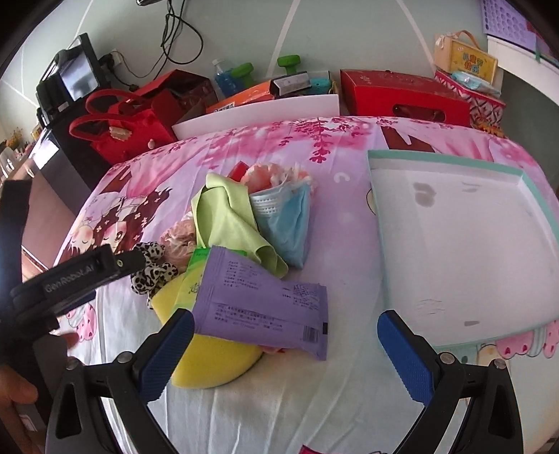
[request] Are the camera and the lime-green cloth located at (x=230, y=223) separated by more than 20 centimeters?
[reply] no
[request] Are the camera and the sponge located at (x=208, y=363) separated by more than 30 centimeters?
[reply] no
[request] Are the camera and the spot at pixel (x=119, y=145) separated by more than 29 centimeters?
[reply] yes
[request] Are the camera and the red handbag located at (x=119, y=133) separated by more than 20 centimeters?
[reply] yes
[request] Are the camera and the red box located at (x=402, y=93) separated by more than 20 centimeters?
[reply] yes
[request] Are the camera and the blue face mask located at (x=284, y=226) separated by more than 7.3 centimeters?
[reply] yes
